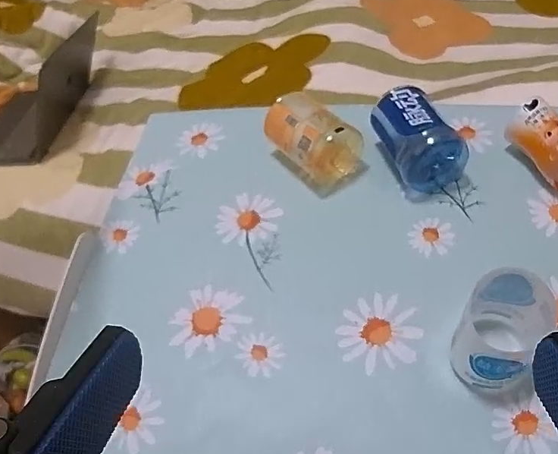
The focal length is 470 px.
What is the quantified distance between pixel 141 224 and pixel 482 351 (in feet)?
1.057

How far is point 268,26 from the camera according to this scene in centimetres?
99.9

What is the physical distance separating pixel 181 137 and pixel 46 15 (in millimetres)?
857

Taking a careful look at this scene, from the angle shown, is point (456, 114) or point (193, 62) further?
point (193, 62)

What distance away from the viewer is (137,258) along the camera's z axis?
16.30 inches

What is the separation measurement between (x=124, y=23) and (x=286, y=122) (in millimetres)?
855

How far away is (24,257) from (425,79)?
0.813 metres

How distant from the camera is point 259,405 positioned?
319 millimetres

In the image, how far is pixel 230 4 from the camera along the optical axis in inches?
43.57

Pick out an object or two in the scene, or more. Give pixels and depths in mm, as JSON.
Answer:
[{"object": "daisy-print table", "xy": [313, 281], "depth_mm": 377}]

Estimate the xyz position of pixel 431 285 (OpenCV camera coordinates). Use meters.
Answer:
(0.121, 0.047, 0.358)

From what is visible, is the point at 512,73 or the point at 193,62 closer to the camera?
the point at 512,73

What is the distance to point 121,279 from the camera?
40.2 centimetres

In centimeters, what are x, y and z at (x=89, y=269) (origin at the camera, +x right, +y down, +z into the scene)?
(-17.1, 3.9, 39.5)

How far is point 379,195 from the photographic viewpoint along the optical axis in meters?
0.422

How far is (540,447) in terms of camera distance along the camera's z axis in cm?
26.0

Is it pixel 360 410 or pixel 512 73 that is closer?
pixel 360 410

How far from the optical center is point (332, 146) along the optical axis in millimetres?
401
